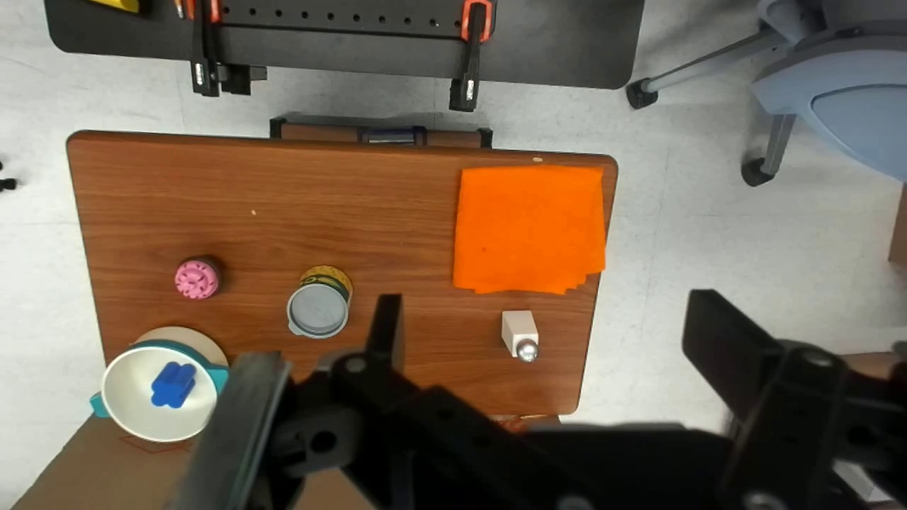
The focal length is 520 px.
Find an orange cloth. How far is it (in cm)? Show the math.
Pixel: (530, 214)
Edges: (456, 228), (604, 230)
Apparent span = √((604 - 456)² + (230 - 228)²) = 148 px
Actual span ≈ 17.5 cm
Distance from the camera = focal length · actual span / apparent span = 520 · 17.5 / 148 = 61.5 cm
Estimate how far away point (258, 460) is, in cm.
8.5
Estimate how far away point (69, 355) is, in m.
1.387
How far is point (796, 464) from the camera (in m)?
0.080
